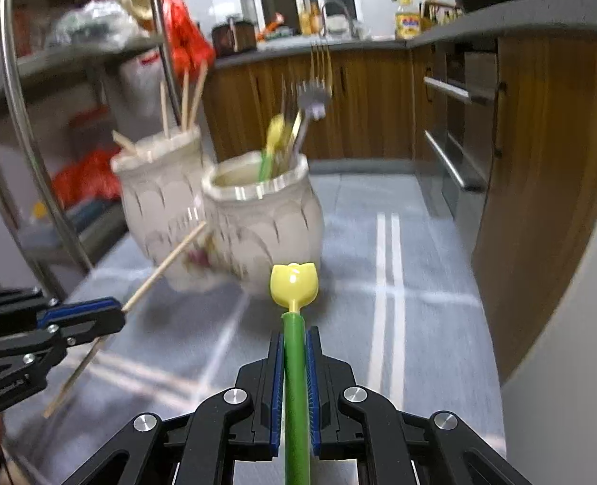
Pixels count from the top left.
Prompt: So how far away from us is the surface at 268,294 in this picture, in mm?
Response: Approximately 236mm.

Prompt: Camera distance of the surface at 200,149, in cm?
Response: Roughly 22.1cm from the viewpoint.

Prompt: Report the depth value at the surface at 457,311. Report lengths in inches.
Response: It's 7.7in away.

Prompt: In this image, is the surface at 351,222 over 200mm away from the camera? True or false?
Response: true

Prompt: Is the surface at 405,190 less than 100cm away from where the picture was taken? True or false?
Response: false

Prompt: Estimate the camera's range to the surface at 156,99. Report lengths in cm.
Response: About 99.9cm.

